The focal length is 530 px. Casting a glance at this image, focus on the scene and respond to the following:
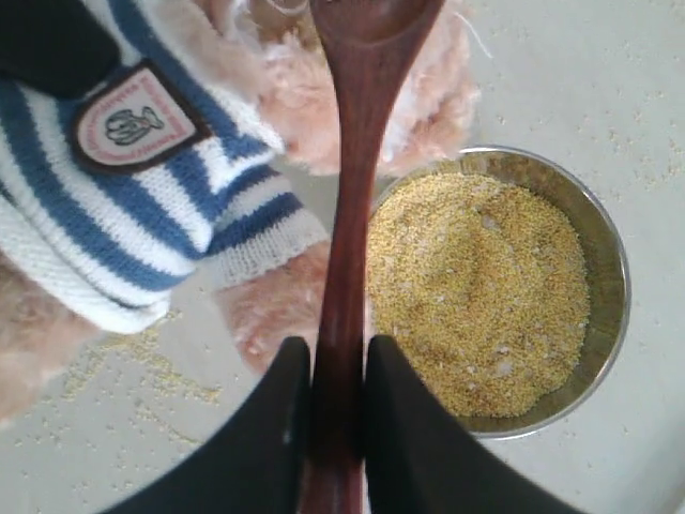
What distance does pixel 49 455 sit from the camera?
0.295 metres

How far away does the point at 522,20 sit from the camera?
33.1 centimetres

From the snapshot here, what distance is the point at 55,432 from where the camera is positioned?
296mm

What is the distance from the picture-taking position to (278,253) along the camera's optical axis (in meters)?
0.177

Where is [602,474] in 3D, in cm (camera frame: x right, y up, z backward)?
(15.1, -13.8, -30.8)

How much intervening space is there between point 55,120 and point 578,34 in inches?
11.97

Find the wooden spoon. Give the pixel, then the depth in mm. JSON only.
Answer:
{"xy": [348, 214], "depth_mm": 111}

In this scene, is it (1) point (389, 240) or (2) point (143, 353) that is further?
(2) point (143, 353)

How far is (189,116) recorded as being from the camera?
163 millimetres

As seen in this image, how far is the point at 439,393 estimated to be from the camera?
258 millimetres

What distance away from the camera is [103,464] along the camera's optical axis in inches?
11.64

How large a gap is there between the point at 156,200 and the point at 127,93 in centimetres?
3.5

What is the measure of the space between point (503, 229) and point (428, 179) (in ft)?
0.162

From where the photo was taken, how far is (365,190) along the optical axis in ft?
0.372

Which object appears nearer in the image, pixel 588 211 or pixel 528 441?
pixel 588 211

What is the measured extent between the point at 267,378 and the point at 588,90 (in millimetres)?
309

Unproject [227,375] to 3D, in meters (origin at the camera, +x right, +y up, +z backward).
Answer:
(-0.064, -0.080, -0.303)

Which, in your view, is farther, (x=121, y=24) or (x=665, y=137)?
(x=665, y=137)
